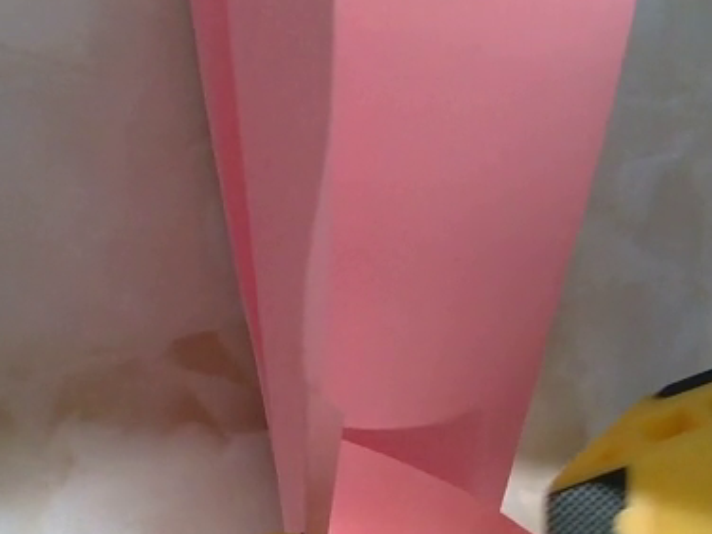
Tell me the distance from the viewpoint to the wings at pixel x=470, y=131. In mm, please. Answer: Close to 154 mm.
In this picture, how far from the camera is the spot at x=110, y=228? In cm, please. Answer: Somewhere near 11.8 cm.
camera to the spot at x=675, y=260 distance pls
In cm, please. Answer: Estimated at 18.7 cm.
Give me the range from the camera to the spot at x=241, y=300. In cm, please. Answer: 13.0 cm or so.
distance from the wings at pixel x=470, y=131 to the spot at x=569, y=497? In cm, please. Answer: About 7.4 cm, straight-line.
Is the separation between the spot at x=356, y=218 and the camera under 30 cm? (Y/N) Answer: Y
